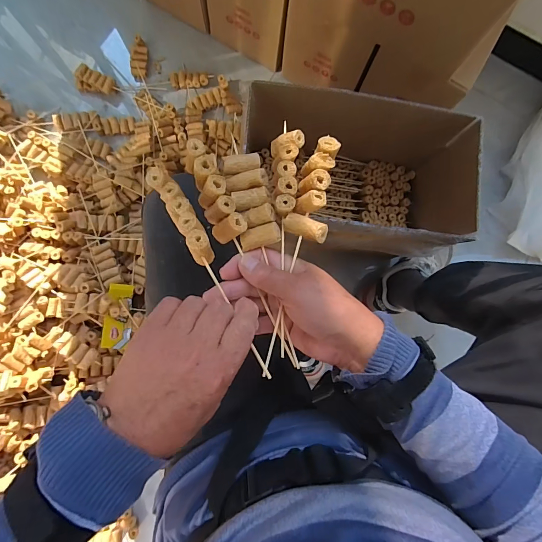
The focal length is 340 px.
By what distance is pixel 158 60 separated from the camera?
2.768ft

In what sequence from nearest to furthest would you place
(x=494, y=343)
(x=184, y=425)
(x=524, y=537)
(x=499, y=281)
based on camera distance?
(x=184, y=425)
(x=524, y=537)
(x=494, y=343)
(x=499, y=281)

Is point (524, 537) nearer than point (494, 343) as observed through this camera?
Yes

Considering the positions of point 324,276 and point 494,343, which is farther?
point 494,343

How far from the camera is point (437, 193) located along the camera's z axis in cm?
62.5

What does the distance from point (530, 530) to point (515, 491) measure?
0.026 m

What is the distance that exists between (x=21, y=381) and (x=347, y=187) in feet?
2.320

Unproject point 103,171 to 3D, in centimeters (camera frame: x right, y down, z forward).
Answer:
(-36.5, -21.8, 73.9)

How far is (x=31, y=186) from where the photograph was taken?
2.317 feet

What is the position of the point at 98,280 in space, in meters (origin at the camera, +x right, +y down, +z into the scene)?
(-0.353, 0.017, 0.700)

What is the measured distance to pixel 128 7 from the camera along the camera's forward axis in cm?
86.6

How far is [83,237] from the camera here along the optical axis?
0.697 m

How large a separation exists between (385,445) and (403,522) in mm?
87

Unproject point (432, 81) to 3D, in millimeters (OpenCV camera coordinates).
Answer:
(317, -373, 647)

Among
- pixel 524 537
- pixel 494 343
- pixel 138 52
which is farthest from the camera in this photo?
pixel 138 52

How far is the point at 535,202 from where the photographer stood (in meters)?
0.786

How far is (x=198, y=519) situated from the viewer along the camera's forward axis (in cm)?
33.1

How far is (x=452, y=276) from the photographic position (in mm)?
579

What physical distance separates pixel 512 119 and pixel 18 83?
123.9 centimetres

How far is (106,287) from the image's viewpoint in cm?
69.9

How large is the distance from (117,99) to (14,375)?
2.119 ft

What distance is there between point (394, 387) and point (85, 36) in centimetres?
107.5

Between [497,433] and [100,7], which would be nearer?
[497,433]
